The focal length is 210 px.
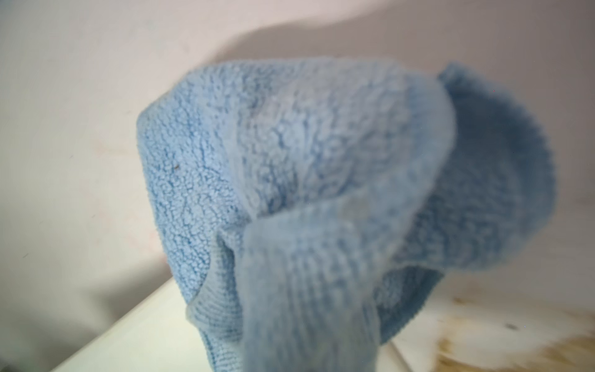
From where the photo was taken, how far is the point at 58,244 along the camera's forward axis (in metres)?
0.19

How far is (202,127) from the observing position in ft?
0.26

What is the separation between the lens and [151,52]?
0.11 m

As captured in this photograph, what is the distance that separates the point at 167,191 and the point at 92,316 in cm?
21.2

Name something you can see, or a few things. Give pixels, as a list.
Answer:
- light blue cloth (322, 177)

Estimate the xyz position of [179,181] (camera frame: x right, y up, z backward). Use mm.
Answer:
(-51, 2, -91)

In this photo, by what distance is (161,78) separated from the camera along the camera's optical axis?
11.3 centimetres

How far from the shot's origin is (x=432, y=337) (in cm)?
9.7

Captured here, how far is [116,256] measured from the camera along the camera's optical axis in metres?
0.17

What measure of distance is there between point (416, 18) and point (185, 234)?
0.12 meters

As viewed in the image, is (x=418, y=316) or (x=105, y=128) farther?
(x=105, y=128)

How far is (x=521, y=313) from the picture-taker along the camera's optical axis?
83 mm

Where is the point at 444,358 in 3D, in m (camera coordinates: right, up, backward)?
(0.069, -0.075, -0.098)

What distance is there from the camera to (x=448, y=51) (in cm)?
7.2

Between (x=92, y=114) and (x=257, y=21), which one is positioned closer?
(x=257, y=21)

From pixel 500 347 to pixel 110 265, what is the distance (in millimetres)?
252

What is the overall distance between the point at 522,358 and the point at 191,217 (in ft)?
0.49

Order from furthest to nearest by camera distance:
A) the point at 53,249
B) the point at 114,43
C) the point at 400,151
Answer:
the point at 53,249 > the point at 114,43 > the point at 400,151
